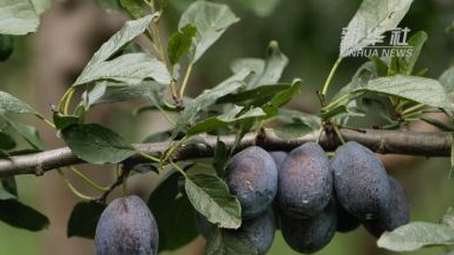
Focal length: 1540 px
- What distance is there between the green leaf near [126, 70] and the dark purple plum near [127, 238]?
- About 0.096 meters
